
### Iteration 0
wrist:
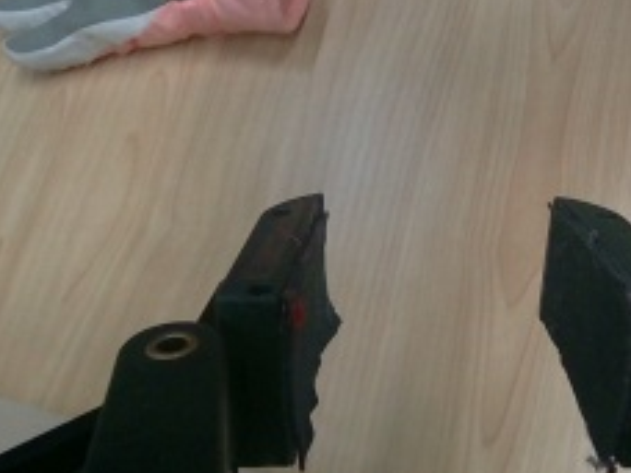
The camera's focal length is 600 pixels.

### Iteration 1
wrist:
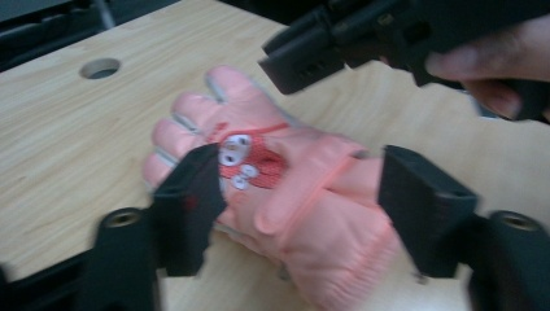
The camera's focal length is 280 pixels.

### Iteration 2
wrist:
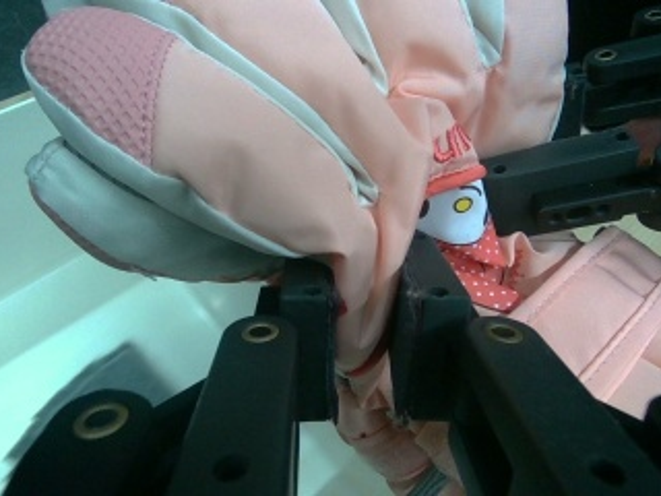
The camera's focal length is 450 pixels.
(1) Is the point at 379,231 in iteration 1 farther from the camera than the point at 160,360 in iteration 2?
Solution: no
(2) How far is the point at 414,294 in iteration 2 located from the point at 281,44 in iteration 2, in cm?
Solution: 4.6
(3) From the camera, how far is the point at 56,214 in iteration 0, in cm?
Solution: 35.4
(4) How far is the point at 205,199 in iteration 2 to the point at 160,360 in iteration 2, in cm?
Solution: 27.6
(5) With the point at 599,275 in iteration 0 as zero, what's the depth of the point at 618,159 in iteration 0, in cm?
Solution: 17.7
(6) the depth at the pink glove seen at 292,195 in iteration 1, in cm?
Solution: 15.2
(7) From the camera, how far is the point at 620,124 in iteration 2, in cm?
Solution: 13.9
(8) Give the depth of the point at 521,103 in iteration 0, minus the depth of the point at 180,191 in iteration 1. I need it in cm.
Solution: 21.3
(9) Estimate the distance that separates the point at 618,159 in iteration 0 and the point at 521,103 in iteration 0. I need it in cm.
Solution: 5.3
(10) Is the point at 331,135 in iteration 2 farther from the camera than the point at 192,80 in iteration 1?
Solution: no
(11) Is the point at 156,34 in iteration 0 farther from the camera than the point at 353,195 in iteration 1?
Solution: yes
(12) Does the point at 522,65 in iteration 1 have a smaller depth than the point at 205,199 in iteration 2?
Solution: no
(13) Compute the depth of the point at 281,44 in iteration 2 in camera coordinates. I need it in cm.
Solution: 7.2
